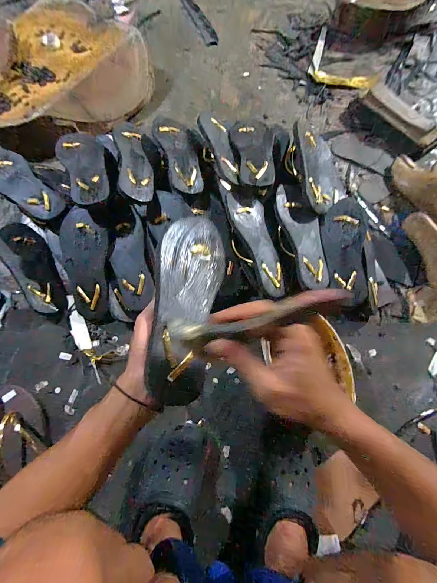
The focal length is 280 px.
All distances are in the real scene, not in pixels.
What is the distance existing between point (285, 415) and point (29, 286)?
22.65 inches

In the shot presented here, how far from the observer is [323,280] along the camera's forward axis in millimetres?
577

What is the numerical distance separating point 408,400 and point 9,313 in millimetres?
845

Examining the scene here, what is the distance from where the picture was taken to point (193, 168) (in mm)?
586

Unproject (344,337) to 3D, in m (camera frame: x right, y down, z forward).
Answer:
(0.268, 0.098, 0.598)

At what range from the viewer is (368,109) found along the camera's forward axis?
803mm

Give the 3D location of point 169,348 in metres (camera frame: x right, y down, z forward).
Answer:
(-0.052, 0.060, 0.296)

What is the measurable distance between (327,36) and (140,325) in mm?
1079

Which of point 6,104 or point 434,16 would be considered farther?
point 434,16

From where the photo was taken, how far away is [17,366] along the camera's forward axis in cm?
55.6

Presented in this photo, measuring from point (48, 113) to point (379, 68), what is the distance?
37.42 inches

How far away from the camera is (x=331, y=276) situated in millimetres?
587

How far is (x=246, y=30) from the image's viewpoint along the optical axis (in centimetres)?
88.3

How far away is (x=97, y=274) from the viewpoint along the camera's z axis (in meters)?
0.59

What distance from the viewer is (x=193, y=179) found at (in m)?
0.58

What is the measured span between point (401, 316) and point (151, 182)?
61.0 centimetres

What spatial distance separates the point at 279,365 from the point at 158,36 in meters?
1.06

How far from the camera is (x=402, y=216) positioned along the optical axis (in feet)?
2.27

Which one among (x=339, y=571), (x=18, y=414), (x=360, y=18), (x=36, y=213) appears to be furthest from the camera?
(x=360, y=18)

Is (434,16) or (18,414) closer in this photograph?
(18,414)

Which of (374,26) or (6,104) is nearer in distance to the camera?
(6,104)

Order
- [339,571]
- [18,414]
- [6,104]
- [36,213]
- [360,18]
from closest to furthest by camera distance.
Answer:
[339,571] < [18,414] < [36,213] < [6,104] < [360,18]

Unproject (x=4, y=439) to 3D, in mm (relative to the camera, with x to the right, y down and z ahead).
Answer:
(-370, 255, 486)
